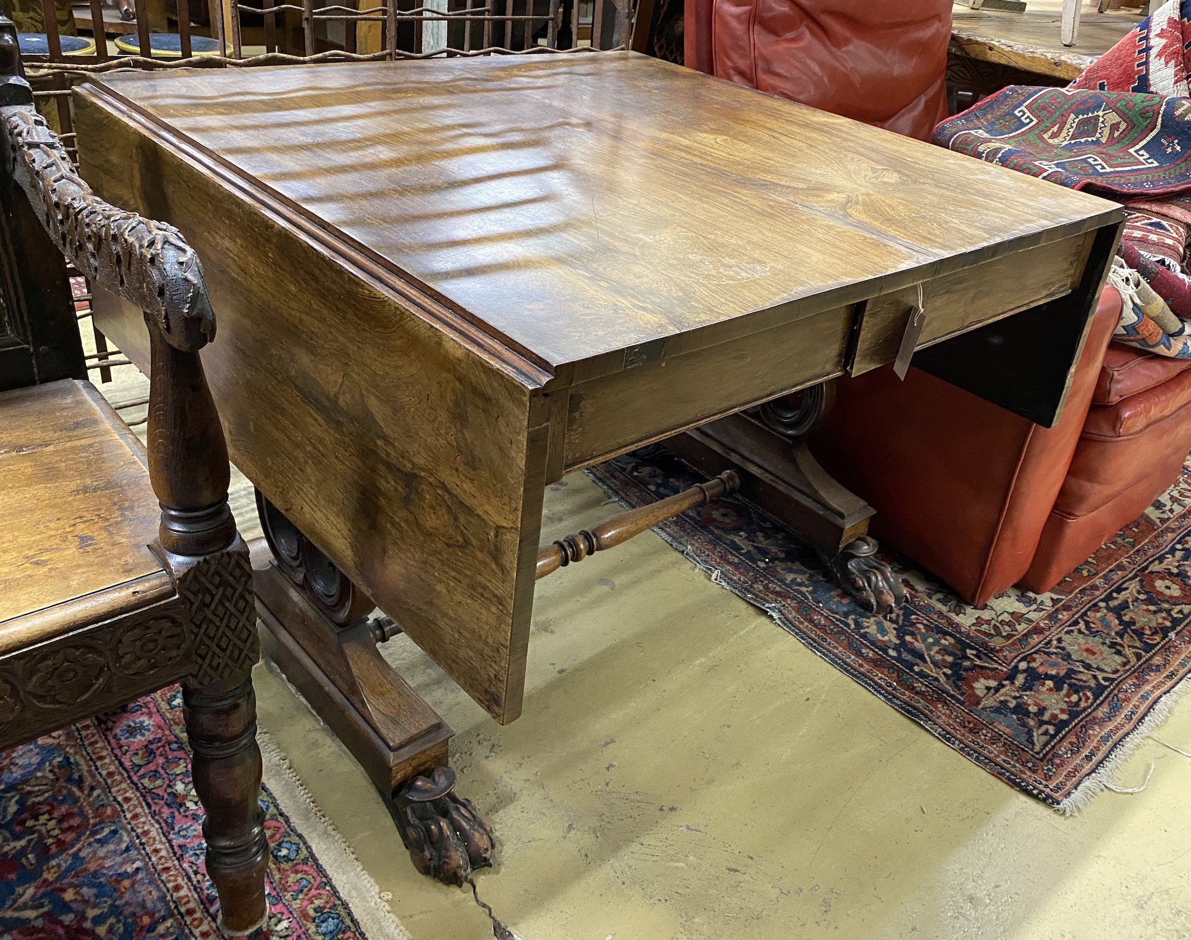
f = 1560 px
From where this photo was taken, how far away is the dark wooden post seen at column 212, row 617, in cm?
Approximately 159 cm.
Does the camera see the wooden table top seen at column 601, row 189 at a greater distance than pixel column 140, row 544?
Yes.
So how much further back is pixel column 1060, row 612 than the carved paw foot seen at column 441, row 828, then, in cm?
Approximately 65 cm.
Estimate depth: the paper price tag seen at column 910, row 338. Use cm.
Approximately 179 cm.
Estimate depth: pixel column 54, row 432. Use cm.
Approximately 177 cm.
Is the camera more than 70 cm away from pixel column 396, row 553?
Yes.
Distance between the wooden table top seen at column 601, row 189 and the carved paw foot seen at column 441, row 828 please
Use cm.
Approximately 81 cm.
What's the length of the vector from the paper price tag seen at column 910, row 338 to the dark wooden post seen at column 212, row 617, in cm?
Approximately 83 cm.
